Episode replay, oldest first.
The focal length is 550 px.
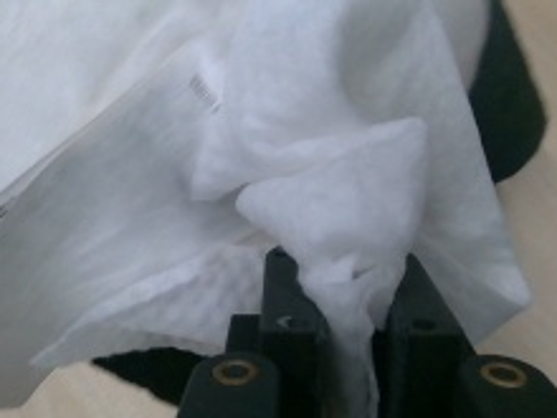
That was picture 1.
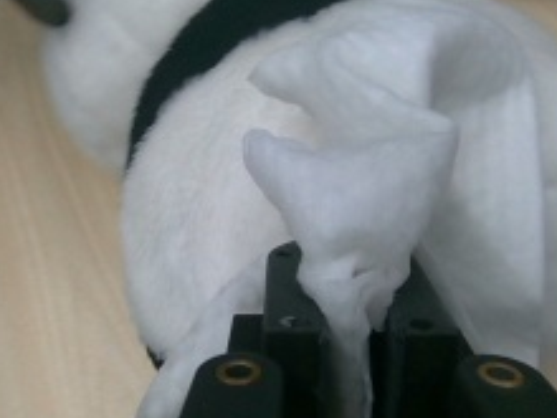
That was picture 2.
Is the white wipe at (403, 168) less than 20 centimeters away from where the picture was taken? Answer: Yes
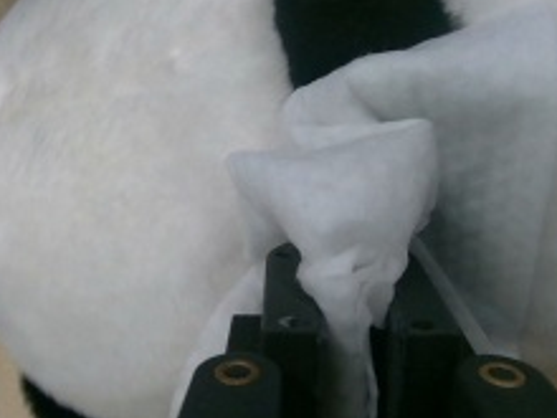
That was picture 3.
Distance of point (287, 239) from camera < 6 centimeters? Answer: No
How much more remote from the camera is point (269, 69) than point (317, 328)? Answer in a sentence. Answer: Subtracting the depth of point (317, 328) from that of point (269, 69) gives 2.8 centimeters.
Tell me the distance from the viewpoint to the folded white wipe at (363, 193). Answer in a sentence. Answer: In camera coordinates, the folded white wipe at (363, 193) has a depth of 8.2 centimeters.
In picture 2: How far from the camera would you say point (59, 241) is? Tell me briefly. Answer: Along the camera's viewing axis, point (59, 241) is 24.8 centimeters out.
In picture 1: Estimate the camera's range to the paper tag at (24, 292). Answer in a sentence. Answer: The distance between the camera and the paper tag at (24, 292) comes out to 9.7 centimeters.
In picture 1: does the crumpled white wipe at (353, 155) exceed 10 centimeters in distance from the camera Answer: No
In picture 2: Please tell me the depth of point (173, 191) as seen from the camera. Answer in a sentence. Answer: The estimated depth of point (173, 191) from the camera is 12.3 centimeters.
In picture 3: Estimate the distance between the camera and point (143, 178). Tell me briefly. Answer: Point (143, 178) lies at roughly 11.2 centimeters from the camera.
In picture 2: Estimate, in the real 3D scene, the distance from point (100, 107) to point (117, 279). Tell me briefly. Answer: Straight-line distance, point (100, 107) to point (117, 279): 8.5 centimeters.
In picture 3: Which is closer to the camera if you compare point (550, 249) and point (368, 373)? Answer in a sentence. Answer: Looking at point (550, 249) and point (368, 373), the camera sits closer to point (368, 373).
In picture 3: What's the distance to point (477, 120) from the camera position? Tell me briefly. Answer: Looking through the camera, point (477, 120) is about 8.6 centimeters away.
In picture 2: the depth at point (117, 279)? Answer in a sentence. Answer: The distance between the camera and point (117, 279) comes out to 23.5 centimeters.
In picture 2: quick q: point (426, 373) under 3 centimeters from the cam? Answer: No
